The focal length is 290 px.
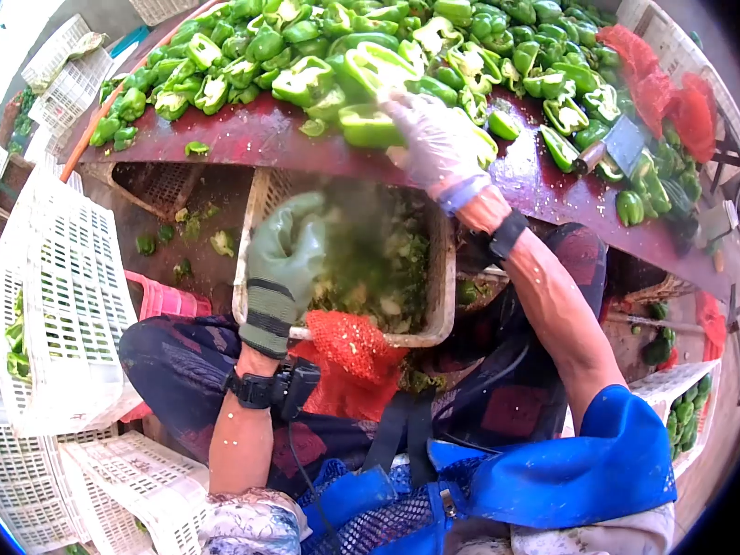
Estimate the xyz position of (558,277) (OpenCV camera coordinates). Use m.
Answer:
(0.194, 0.003, 0.247)

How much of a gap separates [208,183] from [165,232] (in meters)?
0.23

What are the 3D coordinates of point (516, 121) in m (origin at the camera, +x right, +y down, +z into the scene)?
(0.260, -0.263, 0.392)

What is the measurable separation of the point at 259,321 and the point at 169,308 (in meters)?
0.47

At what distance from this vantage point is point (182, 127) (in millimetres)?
442

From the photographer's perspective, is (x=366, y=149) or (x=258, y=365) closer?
(x=258, y=365)

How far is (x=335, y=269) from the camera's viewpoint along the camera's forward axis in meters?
0.61

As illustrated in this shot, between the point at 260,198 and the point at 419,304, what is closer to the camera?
the point at 260,198

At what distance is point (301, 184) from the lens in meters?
0.67

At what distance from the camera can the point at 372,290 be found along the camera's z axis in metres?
0.60

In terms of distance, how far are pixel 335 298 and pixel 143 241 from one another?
0.75 meters

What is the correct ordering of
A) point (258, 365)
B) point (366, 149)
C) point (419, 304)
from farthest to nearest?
point (419, 304), point (366, 149), point (258, 365)

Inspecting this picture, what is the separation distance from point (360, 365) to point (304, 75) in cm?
44.6

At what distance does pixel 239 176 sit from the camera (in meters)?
0.83

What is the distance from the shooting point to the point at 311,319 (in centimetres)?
41.2

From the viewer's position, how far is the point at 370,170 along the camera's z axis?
39.8 cm

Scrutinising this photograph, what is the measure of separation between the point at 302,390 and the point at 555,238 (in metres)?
0.36

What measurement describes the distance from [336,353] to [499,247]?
253 mm

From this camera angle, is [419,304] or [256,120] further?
[419,304]

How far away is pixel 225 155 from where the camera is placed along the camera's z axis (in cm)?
41.5

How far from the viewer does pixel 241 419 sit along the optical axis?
231mm

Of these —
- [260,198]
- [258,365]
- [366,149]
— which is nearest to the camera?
[258,365]

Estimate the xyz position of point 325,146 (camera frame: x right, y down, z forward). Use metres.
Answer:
(-0.068, -0.204, 0.406)
